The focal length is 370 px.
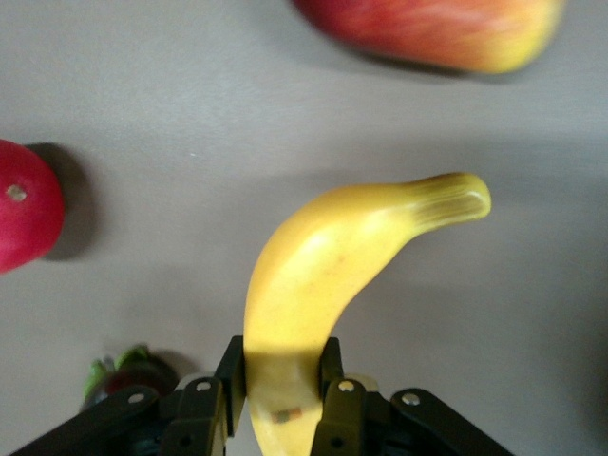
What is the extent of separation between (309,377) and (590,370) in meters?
0.19

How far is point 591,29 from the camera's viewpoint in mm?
174

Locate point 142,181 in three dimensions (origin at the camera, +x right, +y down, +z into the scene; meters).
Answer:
(-0.100, -0.030, 0.221)

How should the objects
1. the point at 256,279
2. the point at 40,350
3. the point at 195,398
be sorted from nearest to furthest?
the point at 195,398 < the point at 256,279 < the point at 40,350

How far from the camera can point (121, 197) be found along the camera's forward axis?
225mm

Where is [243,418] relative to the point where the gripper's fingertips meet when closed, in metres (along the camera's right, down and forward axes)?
(-0.034, 0.068, 0.091)

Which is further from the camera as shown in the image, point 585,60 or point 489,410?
point 489,410

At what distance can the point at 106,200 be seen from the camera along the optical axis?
0.23 m

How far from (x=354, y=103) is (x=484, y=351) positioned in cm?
16.5

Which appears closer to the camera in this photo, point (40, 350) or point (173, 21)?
point (173, 21)

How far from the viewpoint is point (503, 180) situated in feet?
0.64

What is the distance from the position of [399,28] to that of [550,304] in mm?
173

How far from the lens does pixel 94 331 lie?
0.830ft

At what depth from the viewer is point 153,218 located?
22.6 centimetres

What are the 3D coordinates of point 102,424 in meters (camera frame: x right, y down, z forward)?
(-0.055, 0.051, 0.097)

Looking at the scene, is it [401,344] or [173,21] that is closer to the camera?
[173,21]

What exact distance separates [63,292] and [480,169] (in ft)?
0.90

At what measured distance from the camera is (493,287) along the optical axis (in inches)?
8.33

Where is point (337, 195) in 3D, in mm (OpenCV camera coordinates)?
(11, -13, 133)

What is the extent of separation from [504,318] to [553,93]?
0.12 m

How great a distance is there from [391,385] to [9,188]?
0.791ft

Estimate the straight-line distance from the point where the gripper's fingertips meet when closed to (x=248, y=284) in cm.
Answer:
7.6

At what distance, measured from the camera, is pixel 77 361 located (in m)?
0.26

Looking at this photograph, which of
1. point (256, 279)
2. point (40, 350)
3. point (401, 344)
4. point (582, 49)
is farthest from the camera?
point (40, 350)

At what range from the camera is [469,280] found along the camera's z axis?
0.697 ft

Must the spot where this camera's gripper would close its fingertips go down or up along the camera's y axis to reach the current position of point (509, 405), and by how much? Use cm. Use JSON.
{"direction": "down", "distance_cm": 4.7}

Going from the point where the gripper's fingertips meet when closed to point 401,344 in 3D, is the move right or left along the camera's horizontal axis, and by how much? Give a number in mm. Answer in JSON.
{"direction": "right", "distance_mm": 69}
